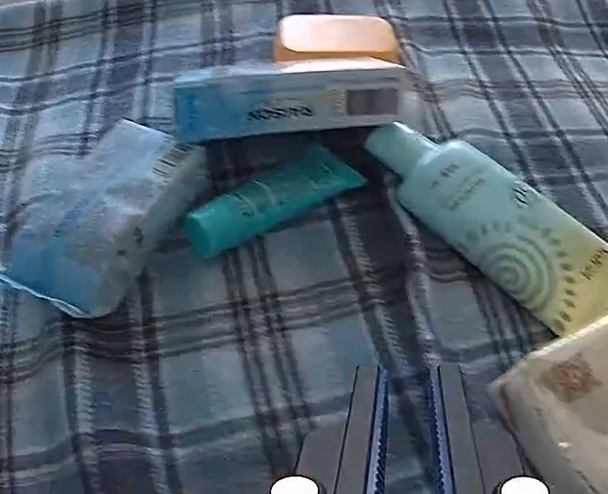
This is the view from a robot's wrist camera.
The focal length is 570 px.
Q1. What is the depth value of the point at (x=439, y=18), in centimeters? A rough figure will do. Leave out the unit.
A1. 31

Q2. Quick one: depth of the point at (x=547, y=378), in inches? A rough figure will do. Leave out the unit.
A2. 6

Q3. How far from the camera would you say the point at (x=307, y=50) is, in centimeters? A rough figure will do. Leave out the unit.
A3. 25

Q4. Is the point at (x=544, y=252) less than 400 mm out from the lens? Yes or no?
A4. yes

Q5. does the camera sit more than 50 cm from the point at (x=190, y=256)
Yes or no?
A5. no

